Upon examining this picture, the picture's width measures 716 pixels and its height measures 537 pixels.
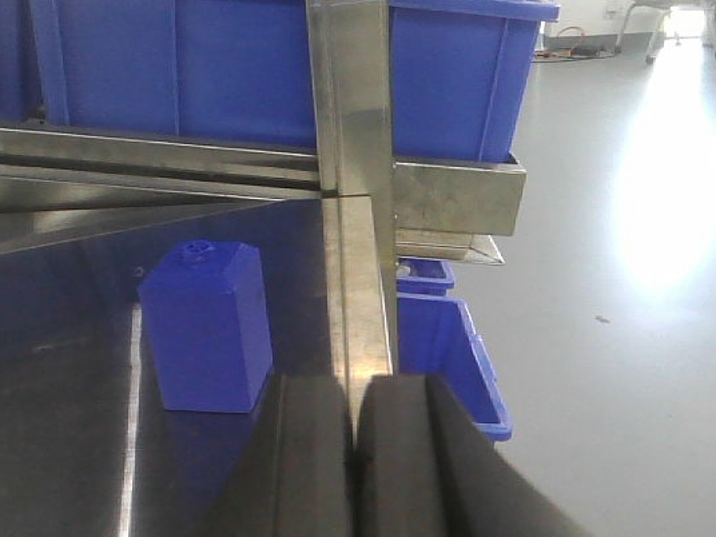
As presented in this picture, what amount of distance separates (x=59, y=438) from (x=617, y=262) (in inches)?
79.90

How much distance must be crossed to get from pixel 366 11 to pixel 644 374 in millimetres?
1355

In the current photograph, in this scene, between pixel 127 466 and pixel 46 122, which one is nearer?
pixel 127 466

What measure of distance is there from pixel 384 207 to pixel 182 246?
283 mm

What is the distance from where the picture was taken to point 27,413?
33.0 centimetres

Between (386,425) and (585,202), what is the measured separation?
2610 millimetres

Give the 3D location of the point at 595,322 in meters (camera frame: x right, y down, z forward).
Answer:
(0.644, 0.146, 1.806)

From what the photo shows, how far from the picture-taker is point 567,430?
143.1cm

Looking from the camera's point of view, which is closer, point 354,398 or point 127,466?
point 127,466

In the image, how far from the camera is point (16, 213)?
58.3 cm

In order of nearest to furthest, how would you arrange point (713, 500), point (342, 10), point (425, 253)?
1. point (342, 10)
2. point (425, 253)
3. point (713, 500)

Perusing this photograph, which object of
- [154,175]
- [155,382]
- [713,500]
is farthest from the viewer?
[713,500]

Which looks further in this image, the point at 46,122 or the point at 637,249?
the point at 637,249

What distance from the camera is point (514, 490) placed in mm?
82

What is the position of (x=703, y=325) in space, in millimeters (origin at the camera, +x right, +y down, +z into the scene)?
(914, 149, 1768)

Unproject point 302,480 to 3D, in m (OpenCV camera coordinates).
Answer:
(-0.007, 0.028, 0.087)

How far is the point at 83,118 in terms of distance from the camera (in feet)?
2.00

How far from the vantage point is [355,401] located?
36.5 cm

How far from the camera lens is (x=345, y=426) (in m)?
0.10

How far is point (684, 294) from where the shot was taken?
1909 millimetres

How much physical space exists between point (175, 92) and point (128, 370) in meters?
0.33

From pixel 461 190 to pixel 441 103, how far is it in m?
0.08

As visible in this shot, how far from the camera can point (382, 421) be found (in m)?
0.10
